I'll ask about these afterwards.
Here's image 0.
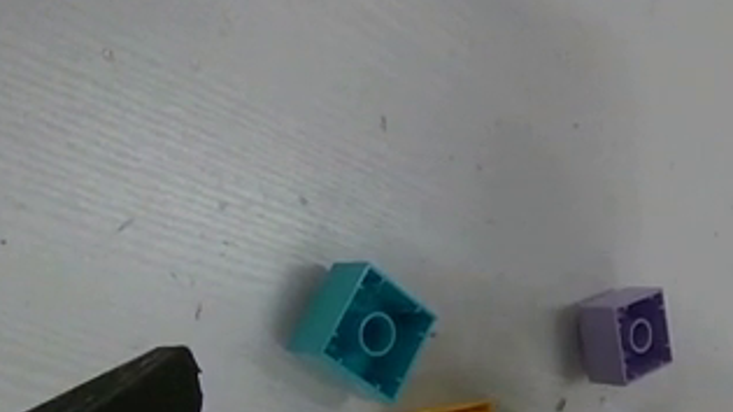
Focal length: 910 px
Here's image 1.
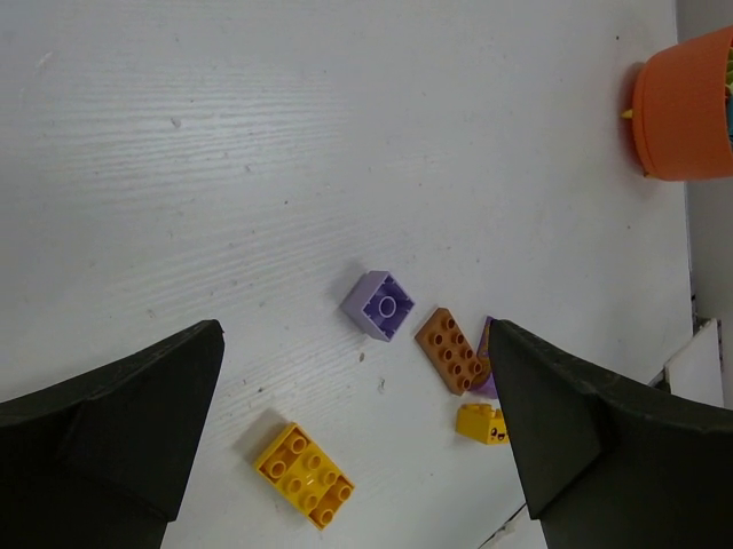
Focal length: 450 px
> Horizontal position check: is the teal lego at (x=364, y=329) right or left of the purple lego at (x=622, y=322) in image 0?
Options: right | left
left
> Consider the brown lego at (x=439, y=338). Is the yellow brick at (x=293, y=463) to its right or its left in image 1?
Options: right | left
left
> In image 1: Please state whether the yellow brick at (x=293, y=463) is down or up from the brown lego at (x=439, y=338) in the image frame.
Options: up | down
down
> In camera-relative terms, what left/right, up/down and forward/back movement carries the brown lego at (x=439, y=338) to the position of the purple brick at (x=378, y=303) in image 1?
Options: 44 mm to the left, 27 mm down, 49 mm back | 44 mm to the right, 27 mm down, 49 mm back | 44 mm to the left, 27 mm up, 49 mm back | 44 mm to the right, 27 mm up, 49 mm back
44 mm to the left, 27 mm up, 49 mm back
